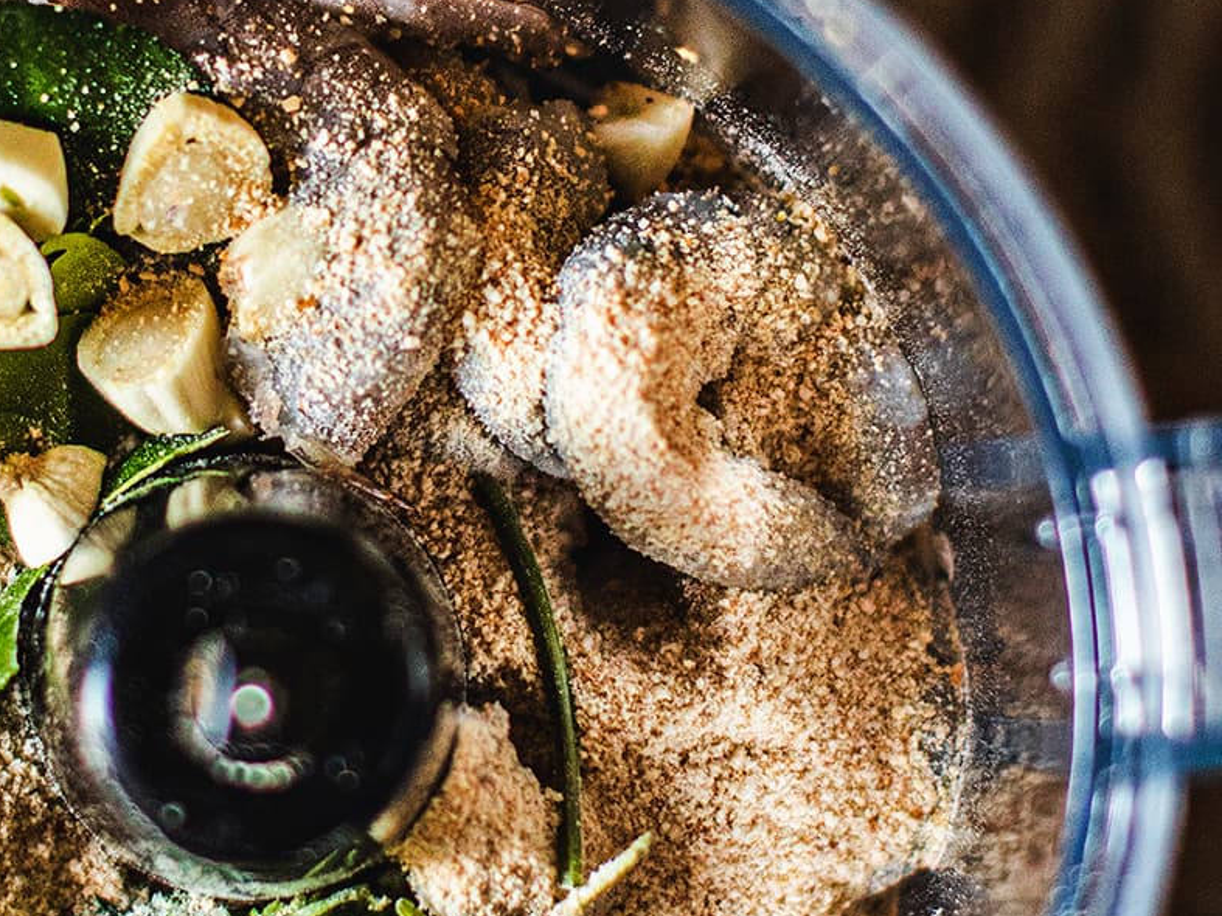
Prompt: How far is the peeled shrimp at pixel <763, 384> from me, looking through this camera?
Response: approx. 14.2 inches

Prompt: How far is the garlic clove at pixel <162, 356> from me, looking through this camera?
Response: approx. 14.1 inches

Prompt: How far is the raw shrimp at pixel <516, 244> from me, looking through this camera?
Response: approx. 14.1 inches

